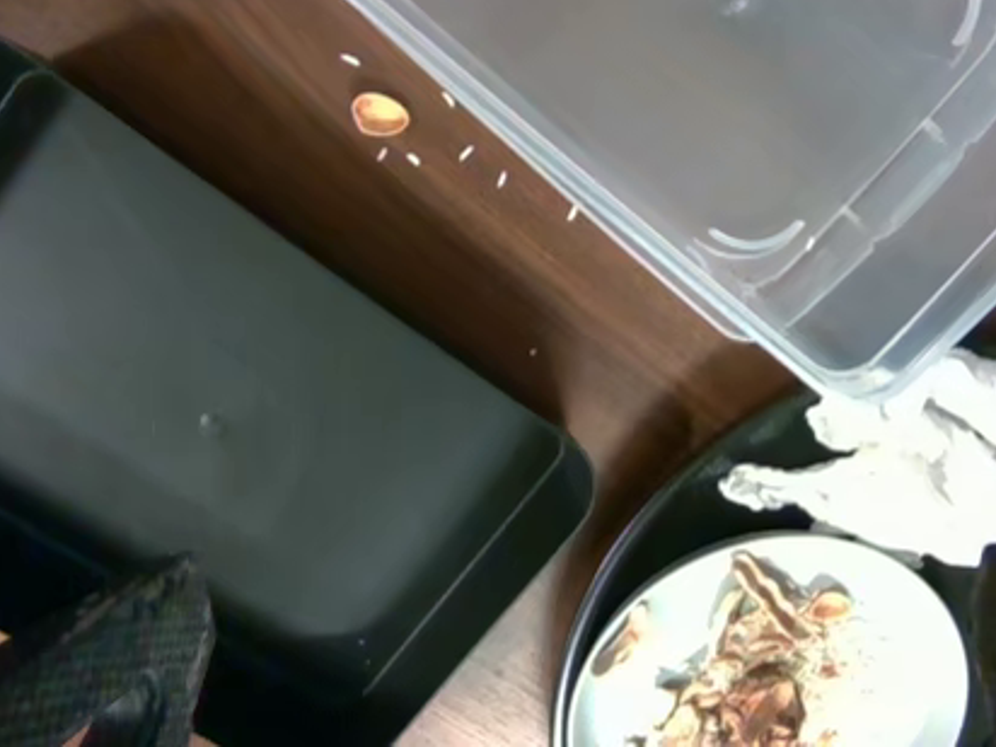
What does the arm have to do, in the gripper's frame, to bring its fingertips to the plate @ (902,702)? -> Right 5.7 in, down 10.1 in, forward 7.1 in.
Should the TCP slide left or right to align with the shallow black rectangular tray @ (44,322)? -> Left.
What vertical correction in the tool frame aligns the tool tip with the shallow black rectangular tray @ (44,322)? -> Down 2.5 in.
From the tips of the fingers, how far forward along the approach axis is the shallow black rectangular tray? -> 7.8 in.
